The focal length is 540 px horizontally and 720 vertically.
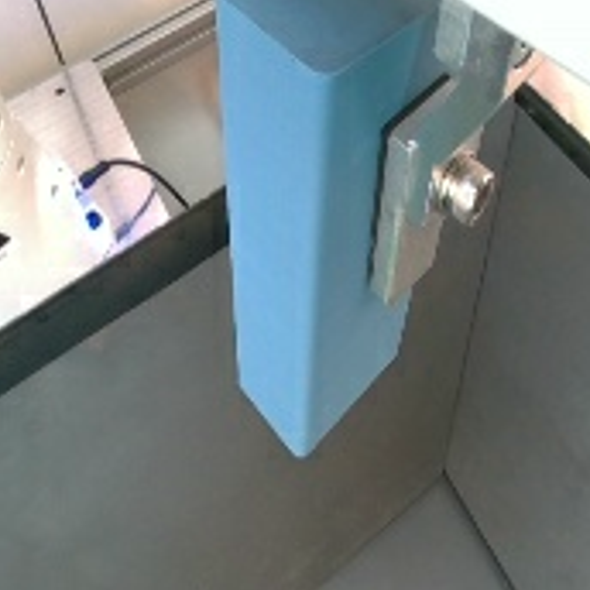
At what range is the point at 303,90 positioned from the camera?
4.13 inches

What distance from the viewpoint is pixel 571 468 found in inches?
14.67

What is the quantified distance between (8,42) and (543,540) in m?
0.778

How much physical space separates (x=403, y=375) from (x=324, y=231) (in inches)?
11.88

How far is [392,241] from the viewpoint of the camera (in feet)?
0.430

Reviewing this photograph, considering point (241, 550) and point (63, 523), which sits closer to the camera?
point (63, 523)

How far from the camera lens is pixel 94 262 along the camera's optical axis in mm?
530

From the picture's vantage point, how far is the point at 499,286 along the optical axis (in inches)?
16.44

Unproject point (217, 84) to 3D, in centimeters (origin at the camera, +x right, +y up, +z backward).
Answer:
(-10.4, 21.4, -73.9)

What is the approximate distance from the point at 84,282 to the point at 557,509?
1.174 feet

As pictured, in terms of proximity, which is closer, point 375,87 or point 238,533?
point 375,87

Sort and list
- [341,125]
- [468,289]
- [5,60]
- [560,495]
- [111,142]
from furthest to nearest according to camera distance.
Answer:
[5,60] → [111,142] → [468,289] → [560,495] → [341,125]

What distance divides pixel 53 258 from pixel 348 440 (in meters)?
0.287

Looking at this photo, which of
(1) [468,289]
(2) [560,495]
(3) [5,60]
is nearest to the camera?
(2) [560,495]

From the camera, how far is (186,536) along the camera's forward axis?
1.206 ft

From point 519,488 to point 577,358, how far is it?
8.5 cm

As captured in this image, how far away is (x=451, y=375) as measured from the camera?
42.6 centimetres

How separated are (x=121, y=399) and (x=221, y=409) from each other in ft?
0.212

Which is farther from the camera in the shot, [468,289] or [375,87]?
[468,289]

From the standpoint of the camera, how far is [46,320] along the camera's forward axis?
1.204 ft

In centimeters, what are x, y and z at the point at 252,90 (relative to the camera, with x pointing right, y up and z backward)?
(-0.9, 3.3, -11.7)

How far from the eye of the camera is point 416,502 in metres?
0.438

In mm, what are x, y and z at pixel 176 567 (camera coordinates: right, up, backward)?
(-82, -142, -367)
